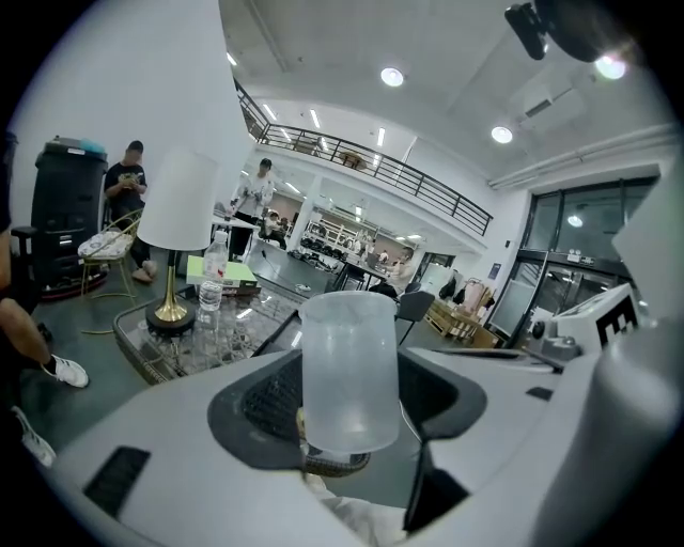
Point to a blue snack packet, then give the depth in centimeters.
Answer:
no blue snack packet in view
